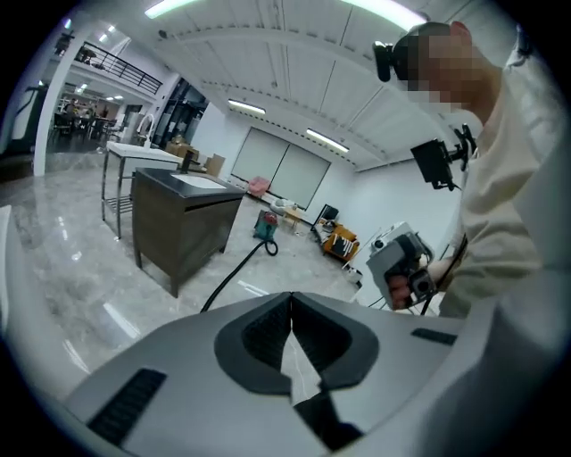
measured distance the surface at column 348, row 168 to the hose at column 234, row 270 (m)	5.10
measured distance the surface at column 320, row 277 to the dark cabinet at column 179, row 224 (m)	1.89
measured distance the surface at column 319, row 260 to the surface at column 205, row 136 (m)	6.39
measured distance the surface at column 388, row 141 to the surface at column 294, row 233 (m)	2.99
greater camera distance (the surface at column 319, row 260, the hose at column 234, row 270)	surface at column 319, row 260
the surface at column 216, row 121 camera range (m)	4.34
the surface at column 320, row 277 rearward offset from the dark cabinet at column 179, row 224 (m)	1.40
the surface at column 205, row 136 camera range (m)	4.52
